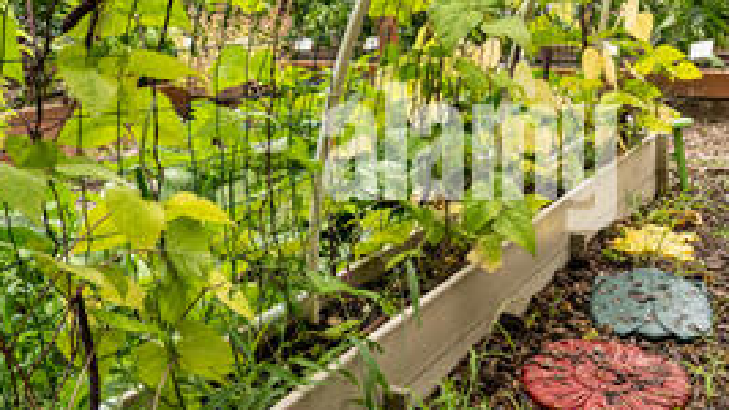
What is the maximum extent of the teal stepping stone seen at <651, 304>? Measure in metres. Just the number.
0.30
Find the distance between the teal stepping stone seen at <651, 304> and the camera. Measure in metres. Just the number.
2.30
